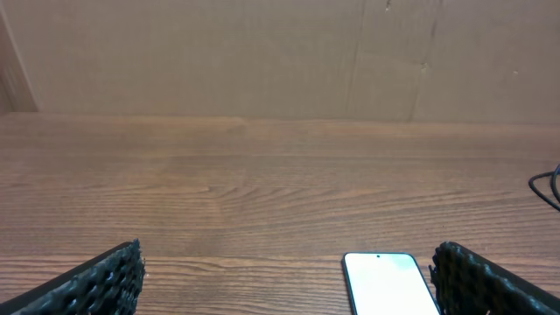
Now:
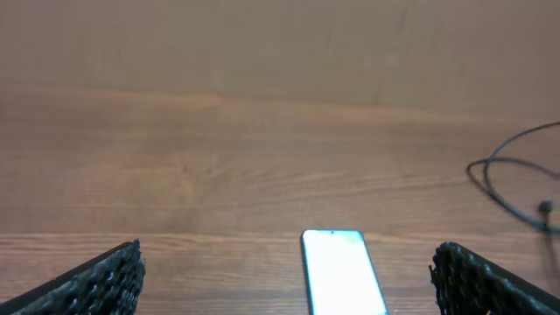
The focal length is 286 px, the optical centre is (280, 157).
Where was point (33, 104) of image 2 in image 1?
[67, 130]
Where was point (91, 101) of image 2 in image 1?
[120, 125]
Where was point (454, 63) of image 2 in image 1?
[496, 71]
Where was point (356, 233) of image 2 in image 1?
[407, 256]
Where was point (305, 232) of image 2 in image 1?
[347, 255]
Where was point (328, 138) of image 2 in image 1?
[363, 154]
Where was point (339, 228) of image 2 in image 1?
[387, 251]
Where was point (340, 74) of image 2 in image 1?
[371, 89]
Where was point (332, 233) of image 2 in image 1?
[378, 256]
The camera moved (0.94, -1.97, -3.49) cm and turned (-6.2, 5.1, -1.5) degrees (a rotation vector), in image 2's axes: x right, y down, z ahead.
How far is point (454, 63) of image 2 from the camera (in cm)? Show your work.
In image 1: (496, 71)
Lens distortion: small
Without the rotation = (496, 71) rotated by (6.2, -5.1, 1.5) degrees = (468, 48)
Parallax in y = 48 - 63 = -15 px
Pixels from centre = 48 - 157 = -109 px
Depth = (focal length * move down - pixels from centre * move ahead) / parallax = (286 * (-1.97) - (-109) * (-3.49)) / (-15) = (-563.42 - 380.41) / (-15) = -943.83 / (-15) = 62.9 cm
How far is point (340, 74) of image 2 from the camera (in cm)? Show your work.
In image 1: (371, 89)
Lens distortion: small
Without the rotation = (371, 89) rotated by (6.2, -5.1, 1.5) degrees = (348, 60)
Parallax in y = 60 - 74 = -14 px
Pixels from centre = 60 - 157 = -97 px
Depth = (focal length * move down - pixels from centre * move ahead) / parallax = (286 * (-1.97) - (-97) * (-3.49)) / (-14) = (-563.42 - 338.53) / (-14) = -901.95 / (-14) = 64.4 cm
